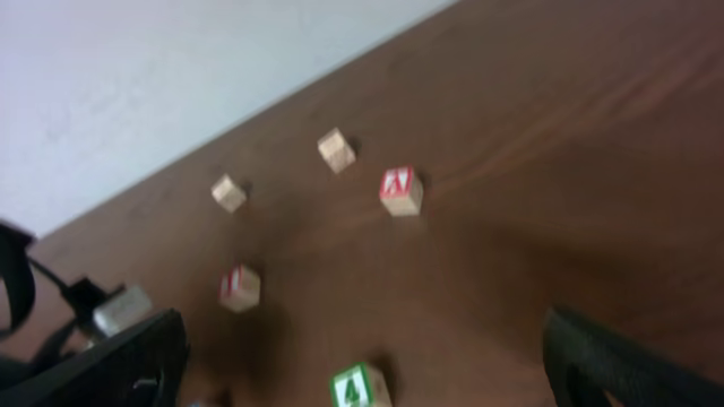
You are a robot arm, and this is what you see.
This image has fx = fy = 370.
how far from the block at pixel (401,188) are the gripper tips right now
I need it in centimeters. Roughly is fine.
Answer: 25 cm
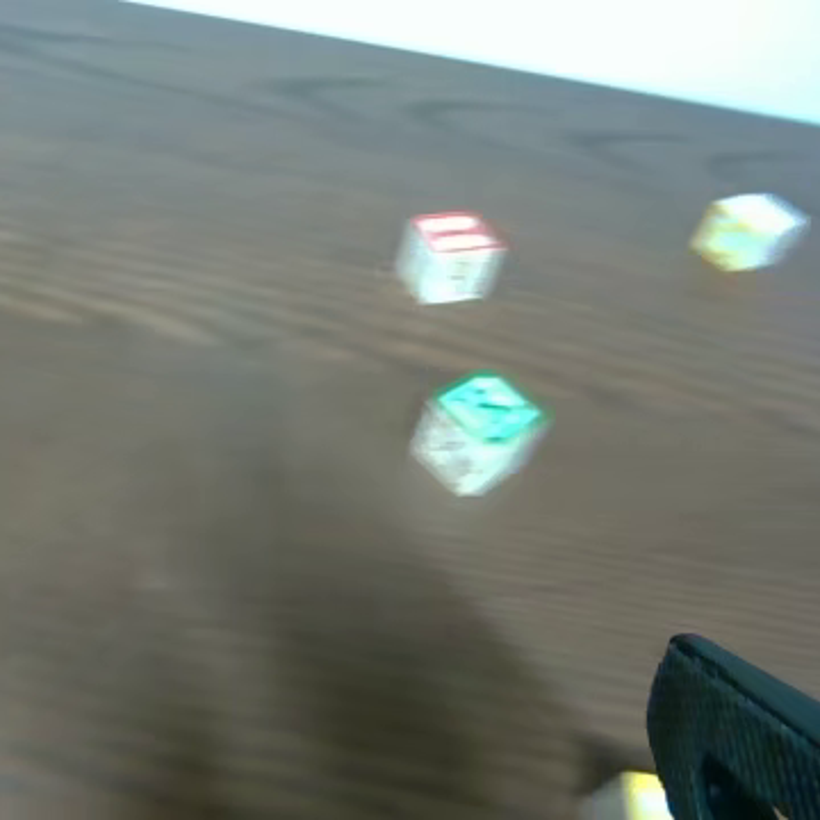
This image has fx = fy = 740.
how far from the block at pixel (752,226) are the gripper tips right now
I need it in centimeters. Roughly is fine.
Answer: 41 cm
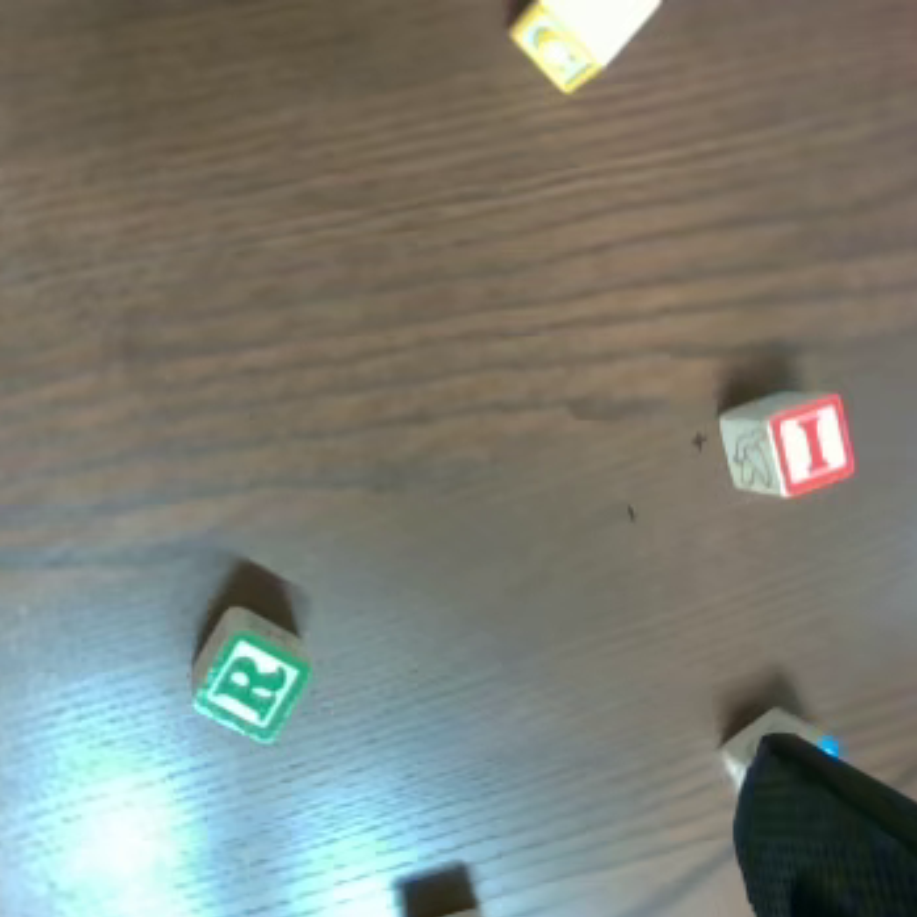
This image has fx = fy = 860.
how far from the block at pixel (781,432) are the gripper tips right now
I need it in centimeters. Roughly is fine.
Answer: 26 cm
